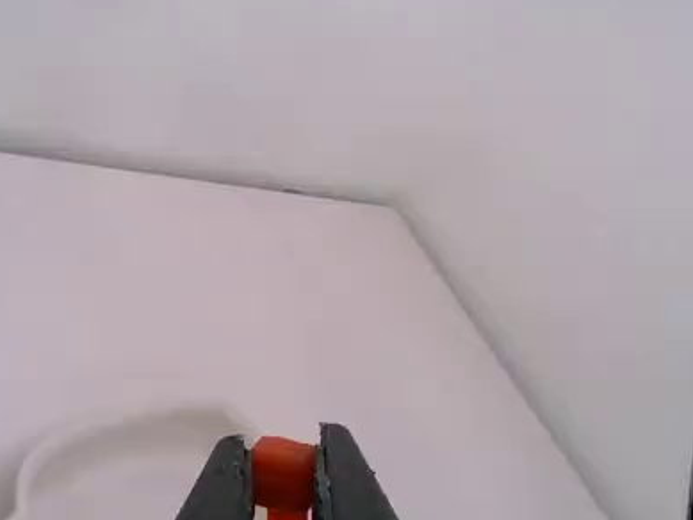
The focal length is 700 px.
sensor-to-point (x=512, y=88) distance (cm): 97.4
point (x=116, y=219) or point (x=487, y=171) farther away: point (x=487, y=171)
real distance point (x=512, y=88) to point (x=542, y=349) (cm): 35.8
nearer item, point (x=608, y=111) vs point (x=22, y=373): point (x=22, y=373)
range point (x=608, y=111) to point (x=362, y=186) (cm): 33.1
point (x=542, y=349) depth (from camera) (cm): 95.4
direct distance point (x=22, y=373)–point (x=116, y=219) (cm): 19.6
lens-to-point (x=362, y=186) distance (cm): 98.0
